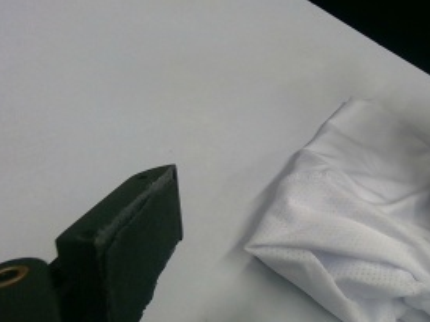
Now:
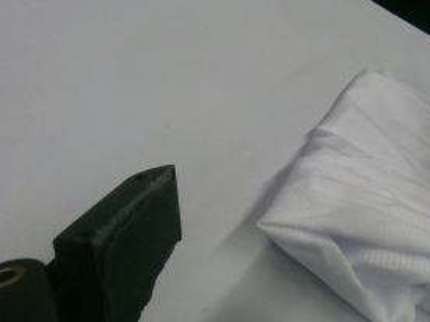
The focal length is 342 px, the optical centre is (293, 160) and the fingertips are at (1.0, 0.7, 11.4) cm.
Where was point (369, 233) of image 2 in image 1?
[350, 248]
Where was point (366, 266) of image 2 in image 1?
[348, 281]
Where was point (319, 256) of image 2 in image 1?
[302, 272]
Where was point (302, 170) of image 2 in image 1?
[287, 188]
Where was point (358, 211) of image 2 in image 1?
[339, 226]
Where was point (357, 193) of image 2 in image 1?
[338, 210]
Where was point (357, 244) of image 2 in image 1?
[339, 258]
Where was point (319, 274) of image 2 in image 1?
[304, 288]
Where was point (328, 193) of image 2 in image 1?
[312, 209]
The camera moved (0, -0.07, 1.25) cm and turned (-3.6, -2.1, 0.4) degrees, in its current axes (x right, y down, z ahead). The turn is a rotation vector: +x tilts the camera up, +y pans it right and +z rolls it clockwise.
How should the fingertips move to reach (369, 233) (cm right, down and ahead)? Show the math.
Same point in image 1: (350, 248)
Lens distortion: small
With the camera's turn undone = (350, 248) rotated by (3.6, 2.1, -0.4) degrees = (363, 225)
Disparity in y = 225 − 233 = -8 px, too small to triangulate
Depth ≈ 15.1 cm
Right of the camera = (x − centre x) × depth ÷ focal length = (369 − 293) × 15.1 ÷ 342 = 3.4 cm
Down from the camera = (y − centre y) × depth ÷ focal length = (233 − 160) × 15.1 ÷ 342 = 3.2 cm
From the fingertips = (right, down, depth) − fingertips = (3.4, 3.2, 15.1) − (1.0, 0.7, 11.4) = (2.4, 2.5, 3.7) cm
If I closed now, would that point be between the fingertips? no
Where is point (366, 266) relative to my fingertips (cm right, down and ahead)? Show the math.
Same point in image 1: (348, 281)
Lens distortion: small
With the camera's turn undone = (348, 281) rotated by (3.6, 2.1, -0.4) degrees = (360, 258)
Disparity in y = 258 − 266 = -8 px, too small to triangulate
Depth ≈ 14.8 cm
Right of the camera = (x − centre x) × depth ÷ focal length = (366 − 293) × 14.8 ÷ 342 = 3.2 cm
Down from the camera = (y − centre y) × depth ÷ focal length = (266 − 160) × 14.8 ÷ 342 = 4.6 cm
From the fingertips = (right, down, depth) − fingertips = (3.2, 4.6, 14.8) − (1.0, 0.7, 11.4) = (2.2, 3.9, 3.4) cm
If I closed now, would that point be between the fingertips? no
